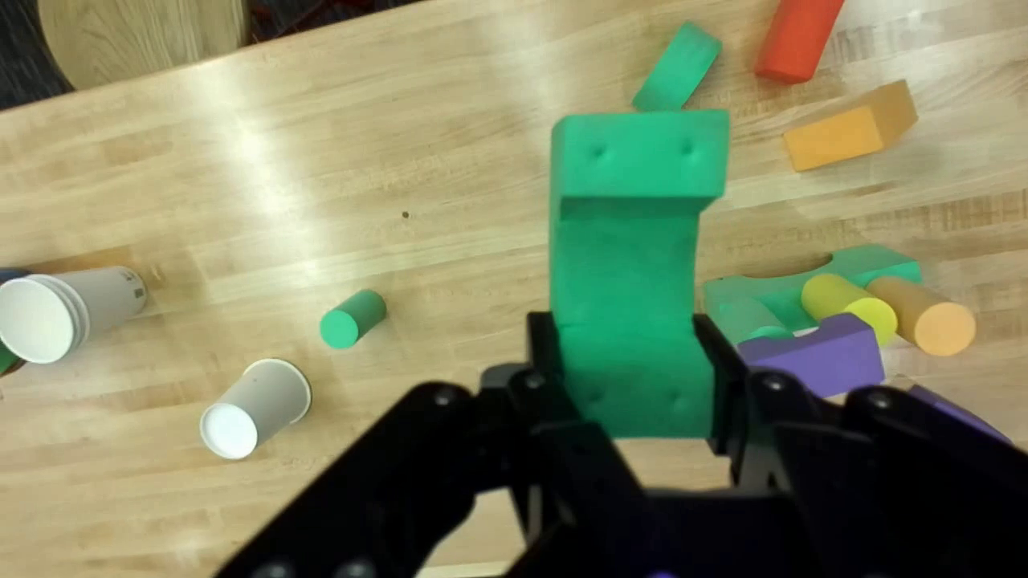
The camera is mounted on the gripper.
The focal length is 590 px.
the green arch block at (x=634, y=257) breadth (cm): 3.7
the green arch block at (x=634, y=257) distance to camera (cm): 15.1
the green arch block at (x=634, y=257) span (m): 0.076
